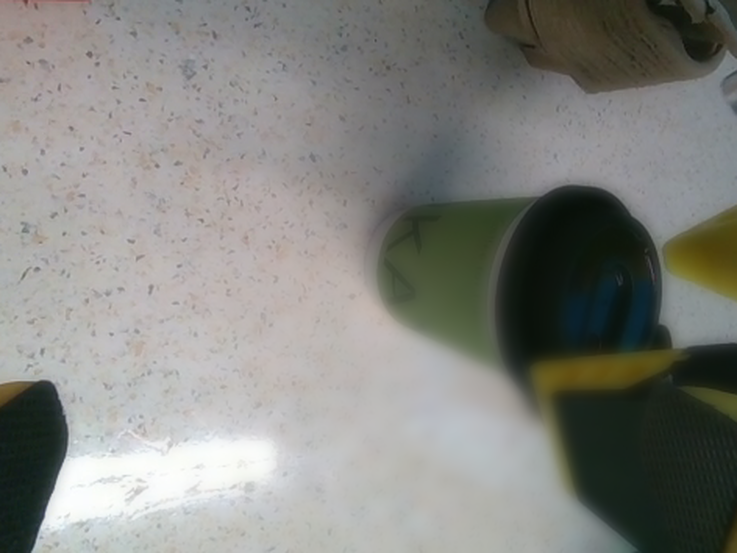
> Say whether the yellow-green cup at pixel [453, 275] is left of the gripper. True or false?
False
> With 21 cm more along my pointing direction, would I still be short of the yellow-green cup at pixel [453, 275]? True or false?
False
